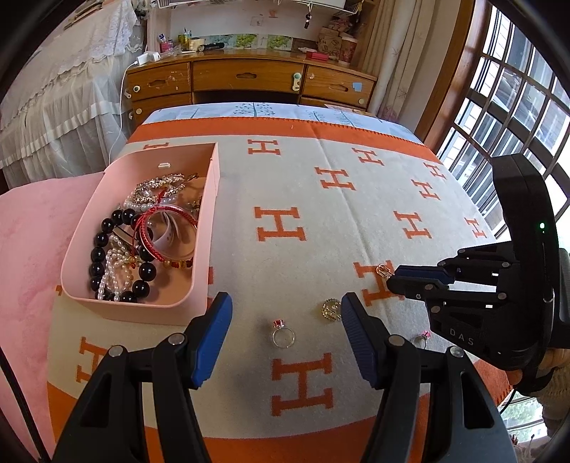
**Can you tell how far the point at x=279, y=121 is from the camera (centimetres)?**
~36.3 centimeters

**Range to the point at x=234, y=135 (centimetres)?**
~31.6 centimeters

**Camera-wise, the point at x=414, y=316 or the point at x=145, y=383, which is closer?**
the point at x=145, y=383

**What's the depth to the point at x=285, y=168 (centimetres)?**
~27.4 centimeters

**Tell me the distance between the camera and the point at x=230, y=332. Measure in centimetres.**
~15.2 centimeters

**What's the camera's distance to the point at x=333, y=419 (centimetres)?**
~11.9 centimeters

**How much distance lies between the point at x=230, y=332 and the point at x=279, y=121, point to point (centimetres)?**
~36.1 centimeters

